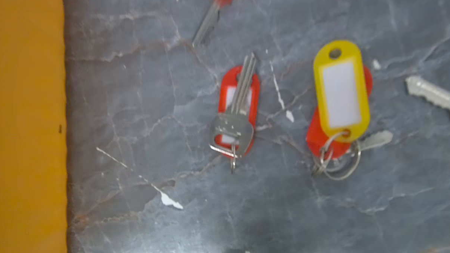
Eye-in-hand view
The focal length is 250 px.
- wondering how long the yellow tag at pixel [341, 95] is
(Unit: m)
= 0.050
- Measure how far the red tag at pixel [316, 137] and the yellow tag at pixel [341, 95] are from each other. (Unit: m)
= 0.023
